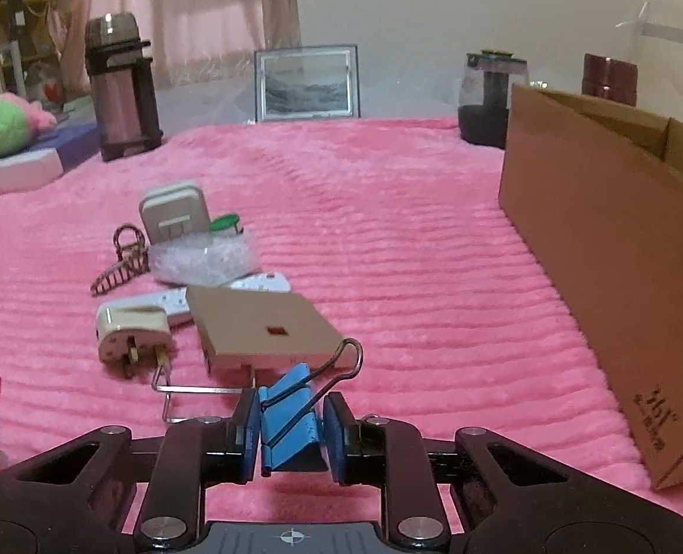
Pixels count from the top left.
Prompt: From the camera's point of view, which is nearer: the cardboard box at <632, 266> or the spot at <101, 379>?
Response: The cardboard box at <632, 266>.

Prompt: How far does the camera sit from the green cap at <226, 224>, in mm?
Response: 379 millimetres.

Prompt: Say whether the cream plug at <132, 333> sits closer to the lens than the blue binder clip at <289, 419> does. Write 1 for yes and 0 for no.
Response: 0

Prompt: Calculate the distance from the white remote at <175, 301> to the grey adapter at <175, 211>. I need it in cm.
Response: 11.8 centimetres.

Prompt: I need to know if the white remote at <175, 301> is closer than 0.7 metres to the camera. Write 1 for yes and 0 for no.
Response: 1

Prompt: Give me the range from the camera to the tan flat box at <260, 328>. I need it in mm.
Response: 254 millimetres.

